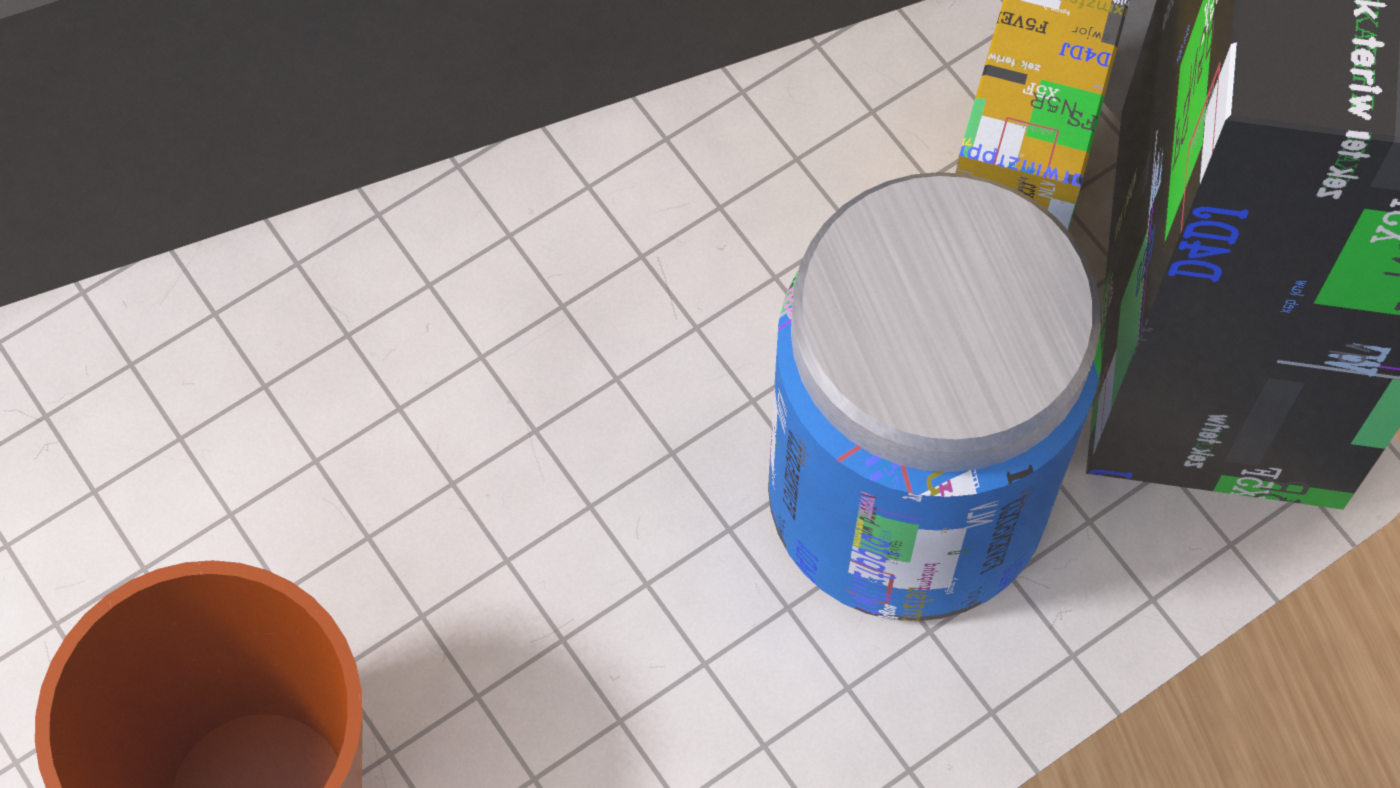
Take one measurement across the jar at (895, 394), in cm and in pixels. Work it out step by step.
True size ~ 6.6 cm
Opposite edges: (774, 386), (1089, 407)
Size in pixels = sqrt((1089 - 774)**2 + (407 - 386)**2) = 316 px
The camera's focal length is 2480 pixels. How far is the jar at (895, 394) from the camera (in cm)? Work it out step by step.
Distance = focal length * true size / size in pixels = 2480 * 6.6 / 316 = 51.8 cm
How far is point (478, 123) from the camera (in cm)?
63.4
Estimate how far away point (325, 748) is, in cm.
58.0
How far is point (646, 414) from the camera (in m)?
0.62
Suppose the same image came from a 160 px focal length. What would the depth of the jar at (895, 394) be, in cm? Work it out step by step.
Distance = focal length * true size / size in pixels = 160 * 6.6 / 316 = 3.3 cm
